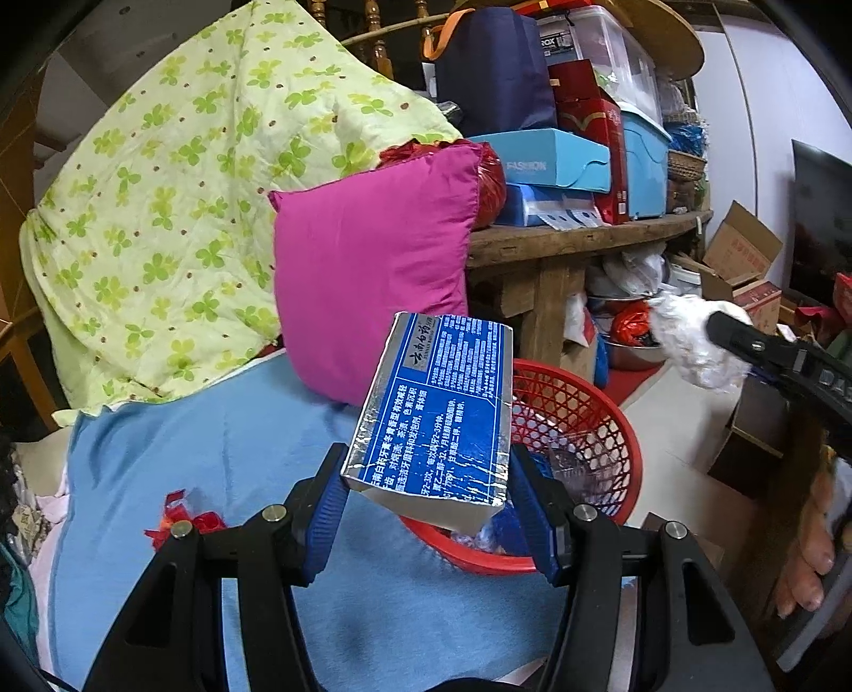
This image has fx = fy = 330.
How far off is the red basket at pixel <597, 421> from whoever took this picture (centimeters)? about 31.2 cm
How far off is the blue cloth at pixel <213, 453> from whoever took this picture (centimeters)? about 47.5 cm
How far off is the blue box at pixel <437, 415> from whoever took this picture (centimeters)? about 11.9 cm
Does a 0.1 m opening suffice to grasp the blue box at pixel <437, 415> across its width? yes
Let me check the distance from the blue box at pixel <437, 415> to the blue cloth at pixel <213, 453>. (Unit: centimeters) about 53.5 cm
